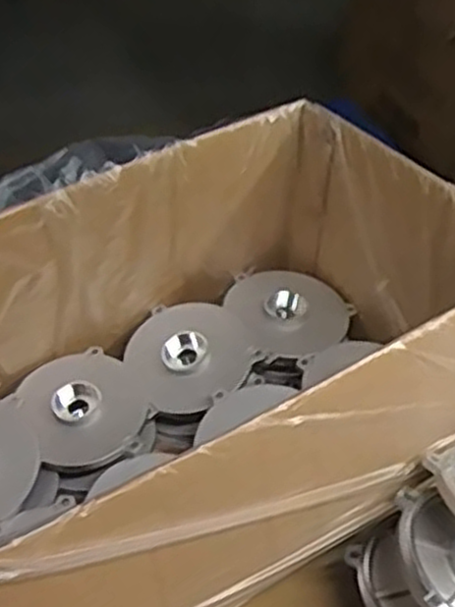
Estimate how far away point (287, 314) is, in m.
0.689
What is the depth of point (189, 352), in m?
0.651
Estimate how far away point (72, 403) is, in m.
0.618
